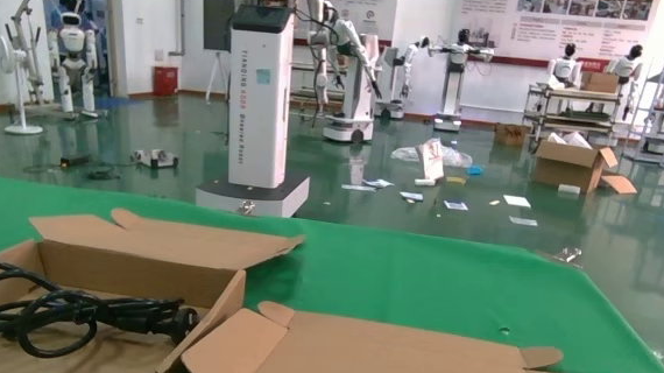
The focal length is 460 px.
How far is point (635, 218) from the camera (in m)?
3.665
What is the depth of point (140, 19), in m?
6.309
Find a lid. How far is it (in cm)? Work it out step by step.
Position in the image: (228, 251)
Endpoints: (32, 218), (275, 256)
Span in pixels = √((275 - 32)² + (256 - 218)²) = 246 px
True span ≈ 30.5 cm
Distance = focal length × true span / span in pixels = 460 × 30.5 / 246 = 57.0 cm
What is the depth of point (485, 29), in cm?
632.4
